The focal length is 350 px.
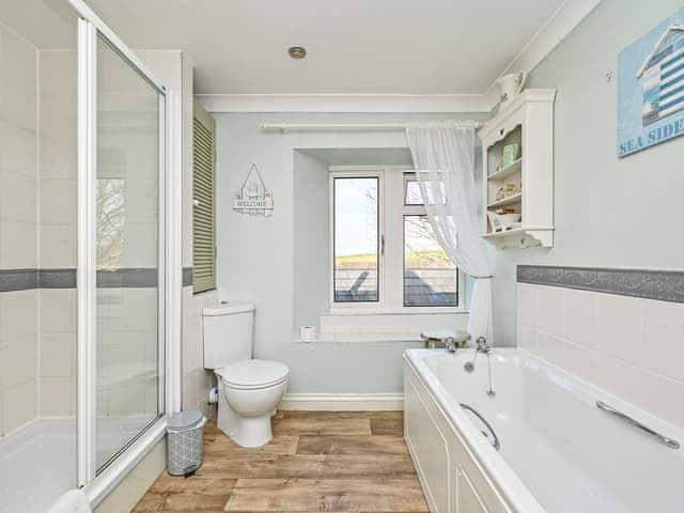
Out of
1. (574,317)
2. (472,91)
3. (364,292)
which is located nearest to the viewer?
(574,317)

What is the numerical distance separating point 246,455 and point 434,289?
1.90m

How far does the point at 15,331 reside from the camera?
1767 millimetres

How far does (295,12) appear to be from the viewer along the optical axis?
166cm

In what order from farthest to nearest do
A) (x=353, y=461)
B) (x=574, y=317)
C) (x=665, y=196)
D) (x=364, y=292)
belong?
1. (x=364, y=292)
2. (x=353, y=461)
3. (x=574, y=317)
4. (x=665, y=196)

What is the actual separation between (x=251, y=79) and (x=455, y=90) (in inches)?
54.8

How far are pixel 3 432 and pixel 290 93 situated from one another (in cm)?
249

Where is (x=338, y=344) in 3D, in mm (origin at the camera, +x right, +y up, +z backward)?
(-28, -651, -2598)

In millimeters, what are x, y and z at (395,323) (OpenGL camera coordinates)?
(454, -562, -2961)

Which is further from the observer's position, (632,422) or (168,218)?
(168,218)

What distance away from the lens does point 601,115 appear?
4.85 ft

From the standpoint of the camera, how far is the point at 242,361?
7.59ft

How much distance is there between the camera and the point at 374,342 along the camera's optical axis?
2.59m

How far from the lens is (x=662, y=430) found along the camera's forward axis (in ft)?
3.83

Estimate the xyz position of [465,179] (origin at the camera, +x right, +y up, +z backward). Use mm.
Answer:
(861, 540, -2453)

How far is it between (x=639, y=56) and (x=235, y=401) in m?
2.40

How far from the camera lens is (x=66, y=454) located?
4.85ft

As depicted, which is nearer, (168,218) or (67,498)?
(67,498)

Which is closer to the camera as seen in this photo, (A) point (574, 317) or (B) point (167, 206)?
(A) point (574, 317)

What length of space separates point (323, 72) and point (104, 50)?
46.0 inches

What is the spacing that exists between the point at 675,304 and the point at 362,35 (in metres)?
1.77

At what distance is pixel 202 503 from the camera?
5.33 ft

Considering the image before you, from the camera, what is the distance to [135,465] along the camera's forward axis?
5.26 ft
